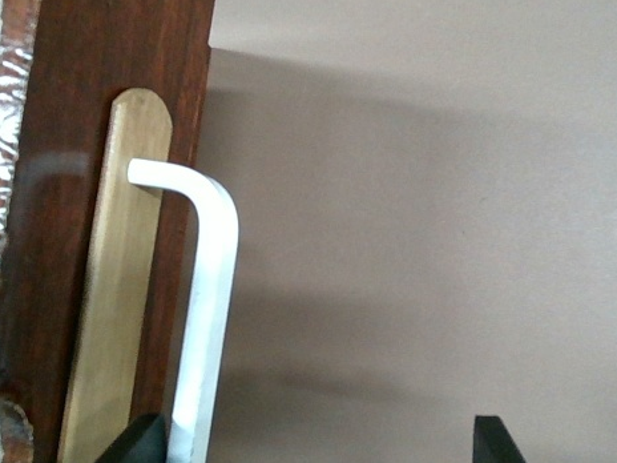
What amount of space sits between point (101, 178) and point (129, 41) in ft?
0.14

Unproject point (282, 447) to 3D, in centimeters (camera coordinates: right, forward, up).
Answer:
(-1.5, 29.3, -12.4)

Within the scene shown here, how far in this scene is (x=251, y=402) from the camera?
300 mm

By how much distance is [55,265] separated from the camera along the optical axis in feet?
0.45

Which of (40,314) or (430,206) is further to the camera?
(430,206)

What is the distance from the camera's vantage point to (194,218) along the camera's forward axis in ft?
0.70

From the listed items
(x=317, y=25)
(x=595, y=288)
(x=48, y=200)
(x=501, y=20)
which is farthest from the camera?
(x=317, y=25)

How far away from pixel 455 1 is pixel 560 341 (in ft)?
0.63

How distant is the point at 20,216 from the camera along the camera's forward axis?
5.00 inches

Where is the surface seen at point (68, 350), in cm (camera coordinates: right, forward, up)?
(-6.5, 14.5, -3.3)

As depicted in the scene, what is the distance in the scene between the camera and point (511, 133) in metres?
0.27

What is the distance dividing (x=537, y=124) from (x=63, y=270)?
0.23 metres

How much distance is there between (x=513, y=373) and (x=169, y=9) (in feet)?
0.75

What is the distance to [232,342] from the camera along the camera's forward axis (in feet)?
1.00

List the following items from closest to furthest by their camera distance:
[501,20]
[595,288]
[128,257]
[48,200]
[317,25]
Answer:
[48,200], [128,257], [595,288], [501,20], [317,25]

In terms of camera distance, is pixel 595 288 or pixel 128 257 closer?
pixel 128 257

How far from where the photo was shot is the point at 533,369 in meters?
0.26

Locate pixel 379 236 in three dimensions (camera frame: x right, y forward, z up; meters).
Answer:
(0.040, 0.286, -0.003)

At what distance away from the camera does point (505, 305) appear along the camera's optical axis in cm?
26.4

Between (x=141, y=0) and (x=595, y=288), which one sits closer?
(x=141, y=0)

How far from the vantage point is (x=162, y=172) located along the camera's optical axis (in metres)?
0.15

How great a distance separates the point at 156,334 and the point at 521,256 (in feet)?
0.61

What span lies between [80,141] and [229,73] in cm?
18.9
